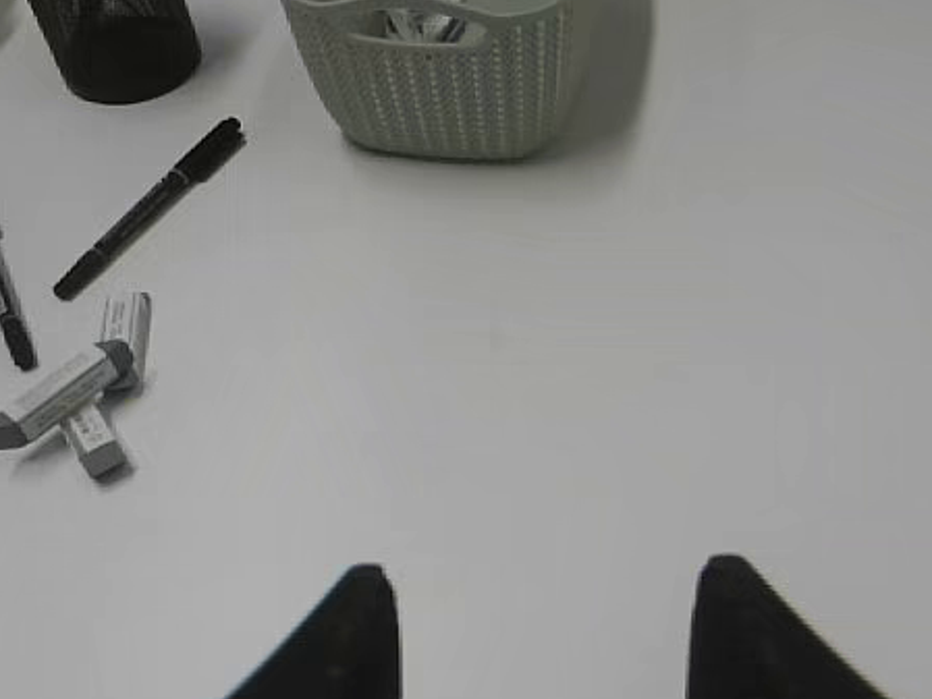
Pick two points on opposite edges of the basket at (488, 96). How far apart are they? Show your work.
Real span ≈ 13.7 cm
Opposite edges: (306, 63), (586, 63)
Apparent span = 586 − 306 = 280 px
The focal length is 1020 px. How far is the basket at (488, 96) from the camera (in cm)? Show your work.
Depth = focal length × real span / apparent span = 1020 × 13.7 / 280 = 49.9 cm
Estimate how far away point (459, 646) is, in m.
0.368
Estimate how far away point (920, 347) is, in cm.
45.1
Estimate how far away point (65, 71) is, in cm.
56.9
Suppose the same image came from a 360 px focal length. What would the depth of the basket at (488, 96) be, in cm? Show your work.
Depth = focal length × real span / apparent span = 360 × 13.7 / 280 = 17.6 cm
